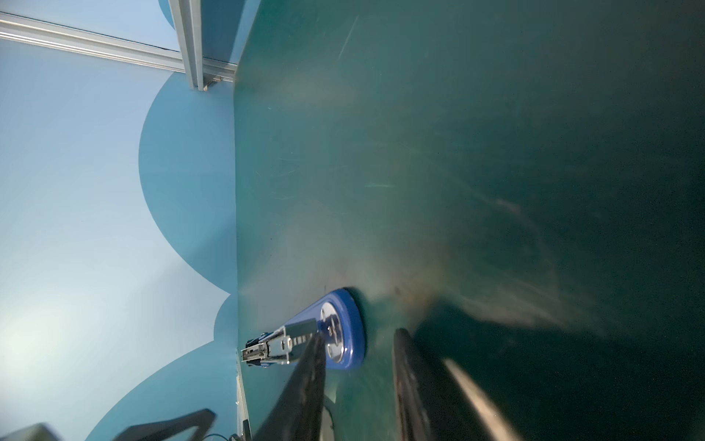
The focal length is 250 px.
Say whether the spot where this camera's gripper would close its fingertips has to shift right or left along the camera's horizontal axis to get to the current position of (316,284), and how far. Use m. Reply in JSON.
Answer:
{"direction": "left", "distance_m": 0.026}

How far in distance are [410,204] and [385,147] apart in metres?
0.026

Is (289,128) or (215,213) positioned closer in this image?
(289,128)

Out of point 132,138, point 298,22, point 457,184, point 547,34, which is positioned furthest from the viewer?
point 132,138

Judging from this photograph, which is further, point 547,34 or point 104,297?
point 104,297

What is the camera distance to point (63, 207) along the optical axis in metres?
0.521

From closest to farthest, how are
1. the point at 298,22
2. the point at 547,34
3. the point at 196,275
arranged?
the point at 547,34 → the point at 298,22 → the point at 196,275

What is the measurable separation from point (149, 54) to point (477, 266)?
0.748m

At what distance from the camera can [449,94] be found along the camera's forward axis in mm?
76

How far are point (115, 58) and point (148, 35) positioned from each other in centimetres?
8.9

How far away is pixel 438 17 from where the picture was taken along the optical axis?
7.8 centimetres

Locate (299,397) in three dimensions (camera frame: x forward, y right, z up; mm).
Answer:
(63, -14, -47)

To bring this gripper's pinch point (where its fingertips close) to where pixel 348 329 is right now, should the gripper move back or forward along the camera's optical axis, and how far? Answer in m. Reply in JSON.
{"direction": "forward", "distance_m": 0.023}

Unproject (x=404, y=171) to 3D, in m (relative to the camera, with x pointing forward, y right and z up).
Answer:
(0.094, 0.019, 0.011)

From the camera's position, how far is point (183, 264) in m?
0.645

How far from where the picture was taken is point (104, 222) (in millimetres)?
556

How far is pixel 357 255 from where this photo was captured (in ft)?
0.411

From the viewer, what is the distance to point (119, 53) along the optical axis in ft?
1.696

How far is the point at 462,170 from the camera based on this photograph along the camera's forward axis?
7.3 centimetres

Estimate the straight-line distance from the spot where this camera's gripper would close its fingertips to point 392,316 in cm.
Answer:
2.0

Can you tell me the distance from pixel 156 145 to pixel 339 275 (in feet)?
2.155

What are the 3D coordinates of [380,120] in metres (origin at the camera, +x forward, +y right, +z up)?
(0.105, 0.011, 0.033)

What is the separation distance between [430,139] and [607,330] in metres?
0.060

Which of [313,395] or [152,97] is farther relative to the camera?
[152,97]

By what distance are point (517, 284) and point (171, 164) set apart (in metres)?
0.735

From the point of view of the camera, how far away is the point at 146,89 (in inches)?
21.98

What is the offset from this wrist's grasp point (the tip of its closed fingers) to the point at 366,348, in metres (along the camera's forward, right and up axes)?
(0.026, 0.007, -0.016)
